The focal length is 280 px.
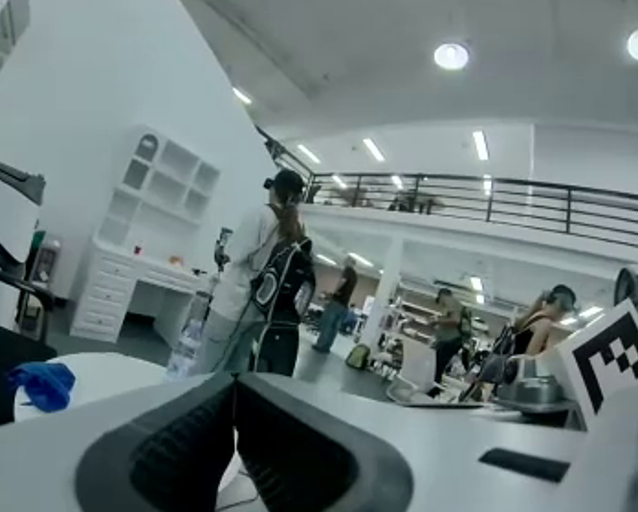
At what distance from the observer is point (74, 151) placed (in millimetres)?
1601

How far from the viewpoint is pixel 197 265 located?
2.791 m

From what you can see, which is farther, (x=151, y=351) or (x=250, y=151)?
(x=250, y=151)

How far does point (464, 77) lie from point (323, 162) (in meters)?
4.445

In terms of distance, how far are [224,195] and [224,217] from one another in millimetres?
256

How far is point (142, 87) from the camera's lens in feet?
6.347

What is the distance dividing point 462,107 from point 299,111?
4030mm

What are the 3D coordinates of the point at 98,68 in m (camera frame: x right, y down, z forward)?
(-1.800, -1.669, 1.567)

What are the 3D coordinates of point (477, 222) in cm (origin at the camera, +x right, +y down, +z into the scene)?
(247.7, -47.2, 428.9)

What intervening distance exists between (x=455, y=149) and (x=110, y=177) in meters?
7.495

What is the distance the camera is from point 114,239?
6.387 feet

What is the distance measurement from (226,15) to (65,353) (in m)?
6.666

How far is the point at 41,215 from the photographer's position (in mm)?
1490

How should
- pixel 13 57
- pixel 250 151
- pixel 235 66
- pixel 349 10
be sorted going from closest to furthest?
pixel 13 57 < pixel 250 151 < pixel 349 10 < pixel 235 66

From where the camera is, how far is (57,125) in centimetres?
143.4

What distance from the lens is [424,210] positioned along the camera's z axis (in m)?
5.953

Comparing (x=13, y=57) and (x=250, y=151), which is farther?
(x=250, y=151)

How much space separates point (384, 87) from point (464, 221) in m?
3.695

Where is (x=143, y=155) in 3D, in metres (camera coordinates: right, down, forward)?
(-1.492, -0.903, 1.989)

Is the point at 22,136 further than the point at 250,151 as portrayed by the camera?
No

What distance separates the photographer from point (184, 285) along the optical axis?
2225mm

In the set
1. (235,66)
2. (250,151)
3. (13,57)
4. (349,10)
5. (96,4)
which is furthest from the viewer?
(235,66)

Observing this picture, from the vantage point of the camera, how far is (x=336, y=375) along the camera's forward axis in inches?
152.79
